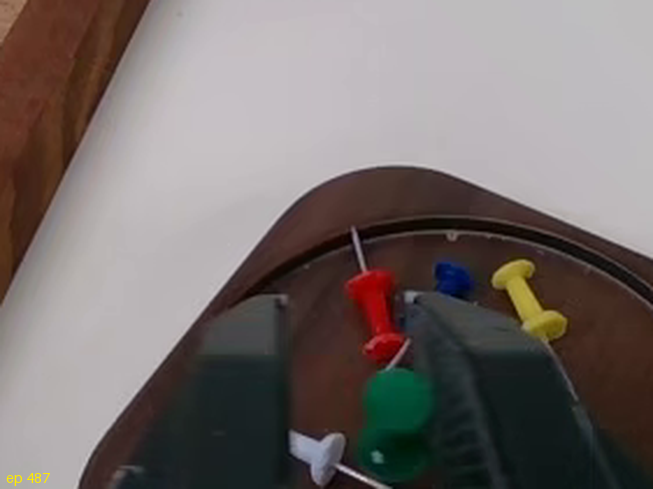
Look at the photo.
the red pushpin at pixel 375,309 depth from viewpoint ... 14.4 cm
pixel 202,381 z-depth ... 7.9 cm
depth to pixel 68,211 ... 17.5 cm
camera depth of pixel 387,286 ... 14.6 cm
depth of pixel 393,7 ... 19.9 cm
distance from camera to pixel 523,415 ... 7.3 cm
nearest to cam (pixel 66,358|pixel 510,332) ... pixel 510,332
